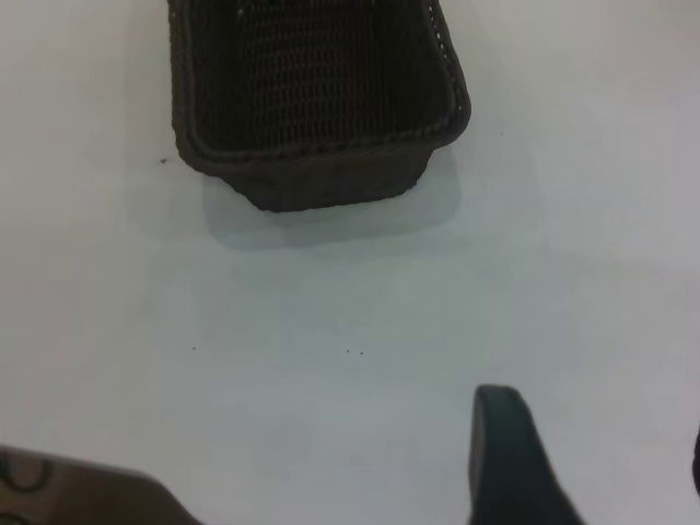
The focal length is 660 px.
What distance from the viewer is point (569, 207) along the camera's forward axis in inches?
20.57

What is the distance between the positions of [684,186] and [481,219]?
16.5cm

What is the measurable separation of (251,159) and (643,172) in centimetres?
32.2

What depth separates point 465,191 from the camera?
1.739 ft

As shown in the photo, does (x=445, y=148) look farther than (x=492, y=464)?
Yes

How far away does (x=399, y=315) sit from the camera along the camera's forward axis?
0.475m

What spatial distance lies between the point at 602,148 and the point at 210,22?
332mm

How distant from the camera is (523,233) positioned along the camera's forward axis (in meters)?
0.510

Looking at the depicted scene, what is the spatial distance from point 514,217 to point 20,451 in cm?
38.3

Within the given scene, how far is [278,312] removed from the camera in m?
0.476

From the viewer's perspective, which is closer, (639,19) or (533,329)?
(533,329)

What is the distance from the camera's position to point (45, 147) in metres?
0.552

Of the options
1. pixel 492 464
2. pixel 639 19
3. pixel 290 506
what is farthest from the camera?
pixel 639 19

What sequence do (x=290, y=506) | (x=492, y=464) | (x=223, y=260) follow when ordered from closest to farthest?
(x=492, y=464)
(x=290, y=506)
(x=223, y=260)

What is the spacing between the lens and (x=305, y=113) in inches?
21.80

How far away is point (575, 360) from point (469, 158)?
187 millimetres

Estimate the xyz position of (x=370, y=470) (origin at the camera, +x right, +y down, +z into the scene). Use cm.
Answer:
(1.6, 12.8, 42.0)

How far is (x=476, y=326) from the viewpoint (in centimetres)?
47.1

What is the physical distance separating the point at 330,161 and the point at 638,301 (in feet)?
0.801

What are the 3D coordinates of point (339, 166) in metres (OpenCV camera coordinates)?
(-0.003, -0.067, 0.436)

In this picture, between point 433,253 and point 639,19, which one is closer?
point 433,253

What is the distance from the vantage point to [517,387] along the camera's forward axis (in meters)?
0.448

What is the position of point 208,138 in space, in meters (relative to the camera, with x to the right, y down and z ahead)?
(-0.090, -0.086, 0.441)
